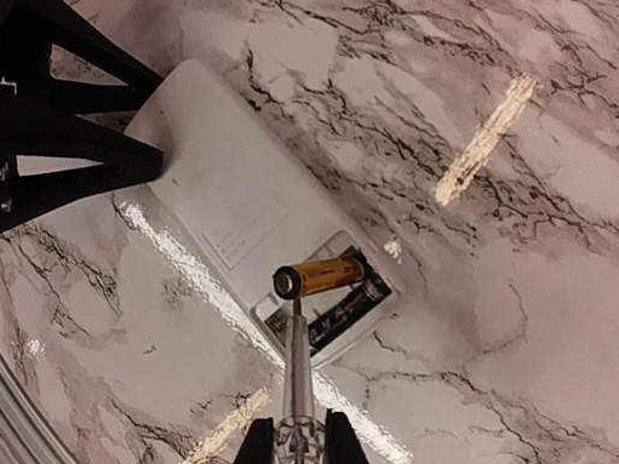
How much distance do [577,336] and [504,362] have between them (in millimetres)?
32

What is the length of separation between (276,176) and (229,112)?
32 millimetres

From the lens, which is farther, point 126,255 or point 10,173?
point 126,255

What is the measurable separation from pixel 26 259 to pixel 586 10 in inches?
12.55

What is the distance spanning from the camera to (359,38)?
0.520 feet

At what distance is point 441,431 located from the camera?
15.3cm

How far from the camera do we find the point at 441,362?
15.3 centimetres

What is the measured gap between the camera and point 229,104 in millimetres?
154

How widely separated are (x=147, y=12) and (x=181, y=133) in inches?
3.35

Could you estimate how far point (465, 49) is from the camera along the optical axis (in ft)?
0.48

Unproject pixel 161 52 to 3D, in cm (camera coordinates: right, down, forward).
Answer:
(-7.2, -8.8, 18.3)

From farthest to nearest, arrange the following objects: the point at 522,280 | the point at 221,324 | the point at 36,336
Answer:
1. the point at 36,336
2. the point at 221,324
3. the point at 522,280

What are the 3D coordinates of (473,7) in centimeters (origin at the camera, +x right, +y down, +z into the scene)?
(6.8, -9.1, 14.5)

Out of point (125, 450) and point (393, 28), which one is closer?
point (393, 28)

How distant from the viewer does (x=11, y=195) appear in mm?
129

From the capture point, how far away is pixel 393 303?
14.3cm

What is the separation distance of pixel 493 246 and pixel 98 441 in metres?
0.23

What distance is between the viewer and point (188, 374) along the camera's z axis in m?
0.18

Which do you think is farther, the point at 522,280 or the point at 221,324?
the point at 221,324

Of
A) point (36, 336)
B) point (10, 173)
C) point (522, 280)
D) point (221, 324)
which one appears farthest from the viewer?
point (36, 336)

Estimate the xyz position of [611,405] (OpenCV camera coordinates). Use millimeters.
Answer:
(127, 72, 133)

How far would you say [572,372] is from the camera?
0.454 ft

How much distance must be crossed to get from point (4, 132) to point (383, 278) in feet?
0.44
